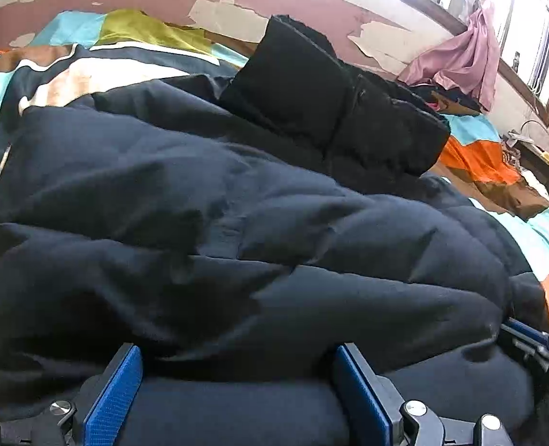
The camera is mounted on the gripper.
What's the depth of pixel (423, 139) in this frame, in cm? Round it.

Pixel (423, 139) sits about 33 cm away.

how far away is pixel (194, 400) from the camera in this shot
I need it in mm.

Maybe 93 mm.

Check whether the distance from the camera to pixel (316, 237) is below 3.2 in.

nope

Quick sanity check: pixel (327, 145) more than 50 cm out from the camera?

nope

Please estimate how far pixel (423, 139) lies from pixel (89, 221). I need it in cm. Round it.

About 36 cm, straight-line.

